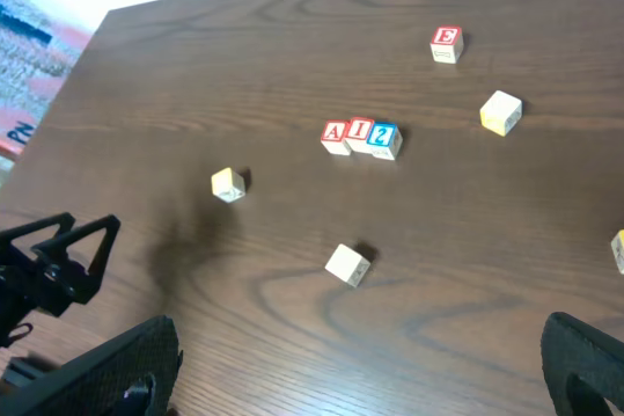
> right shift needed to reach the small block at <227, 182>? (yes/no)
No
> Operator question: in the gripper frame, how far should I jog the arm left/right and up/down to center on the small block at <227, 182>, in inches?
Left by 6.6 inches / down by 4.1 inches
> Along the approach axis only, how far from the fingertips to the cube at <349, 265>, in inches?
9.8 inches
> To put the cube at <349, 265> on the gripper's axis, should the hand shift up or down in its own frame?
Down
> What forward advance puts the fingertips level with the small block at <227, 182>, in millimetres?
384 millimetres
